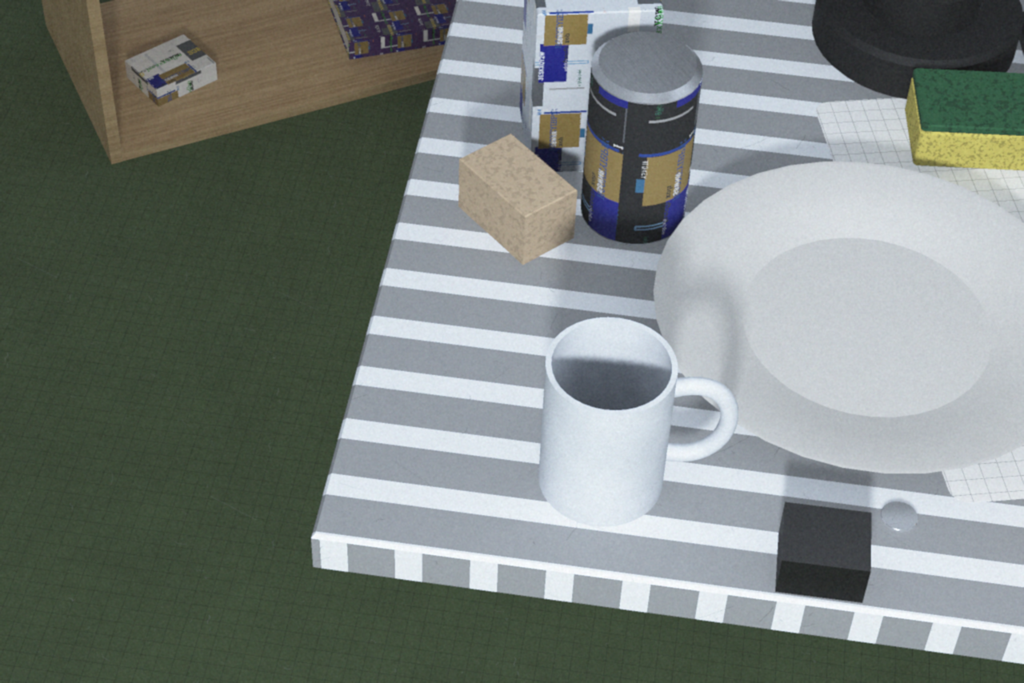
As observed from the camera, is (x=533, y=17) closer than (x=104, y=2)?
Yes

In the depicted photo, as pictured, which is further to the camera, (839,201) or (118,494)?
(118,494)

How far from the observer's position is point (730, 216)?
4.063 feet

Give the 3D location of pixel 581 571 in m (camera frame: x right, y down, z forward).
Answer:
(0.037, 0.123, 1.066)

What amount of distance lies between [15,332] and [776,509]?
1.21 meters

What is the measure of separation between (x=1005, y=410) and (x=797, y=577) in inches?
7.10

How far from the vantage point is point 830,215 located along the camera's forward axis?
125.1cm

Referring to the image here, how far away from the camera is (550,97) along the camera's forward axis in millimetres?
1237

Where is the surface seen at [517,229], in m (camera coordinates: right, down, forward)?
(0.003, -0.068, 1.209)

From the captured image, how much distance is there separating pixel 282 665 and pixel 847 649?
1.726ft

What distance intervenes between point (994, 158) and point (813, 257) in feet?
0.51

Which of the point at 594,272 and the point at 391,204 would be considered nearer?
the point at 594,272

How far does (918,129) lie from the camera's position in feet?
4.21

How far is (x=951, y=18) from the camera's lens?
1.33 m

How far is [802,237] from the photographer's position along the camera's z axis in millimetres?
1241

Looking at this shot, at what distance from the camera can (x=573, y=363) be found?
3.544 feet

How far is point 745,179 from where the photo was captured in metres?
1.26

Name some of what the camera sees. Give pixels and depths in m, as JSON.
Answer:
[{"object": "plate", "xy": [854, 314], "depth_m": 1.198}, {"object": "block", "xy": [824, 552], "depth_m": 1.044}]
